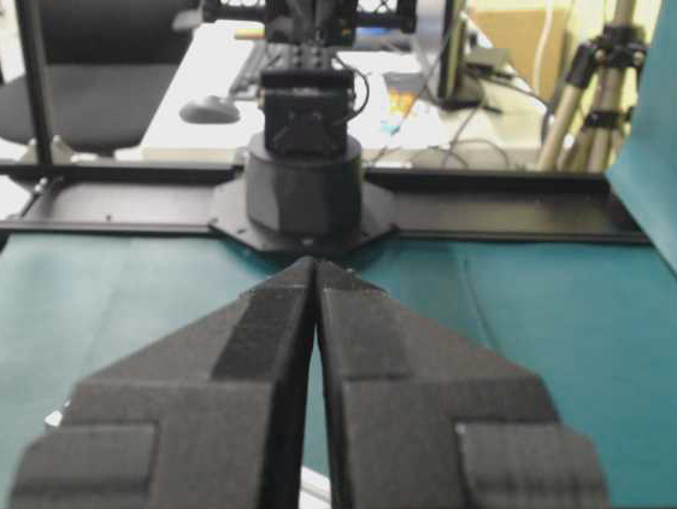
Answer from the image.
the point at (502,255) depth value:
0.81 m
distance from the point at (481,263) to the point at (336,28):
0.27 m
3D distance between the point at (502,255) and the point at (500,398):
0.74 m
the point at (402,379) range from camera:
0.09 m
